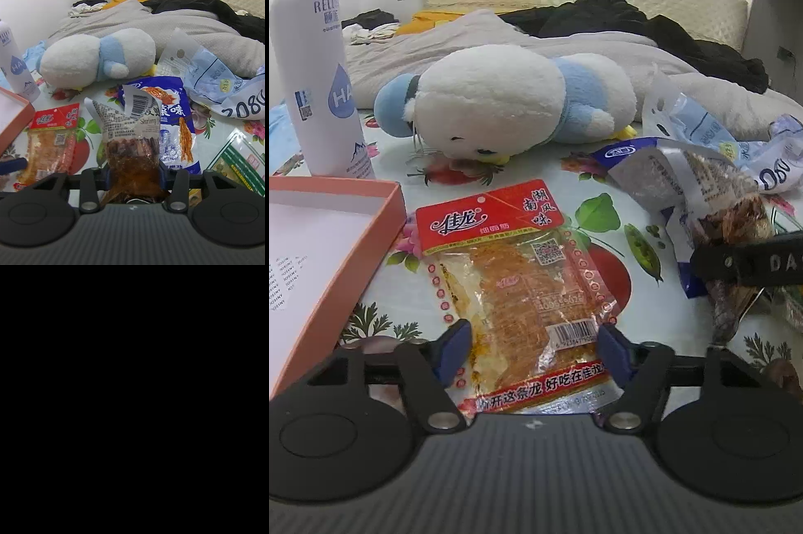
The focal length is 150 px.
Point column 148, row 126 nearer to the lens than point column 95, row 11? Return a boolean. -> True
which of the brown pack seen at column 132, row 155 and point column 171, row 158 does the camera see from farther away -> Point column 171, row 158
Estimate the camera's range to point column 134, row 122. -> Around 11.5 cm
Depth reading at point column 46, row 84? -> Around 32.8 cm
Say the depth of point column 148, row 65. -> Around 25.1 cm
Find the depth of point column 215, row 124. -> Around 20.9 cm
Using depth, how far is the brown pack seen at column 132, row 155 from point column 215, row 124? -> Around 16.4 cm
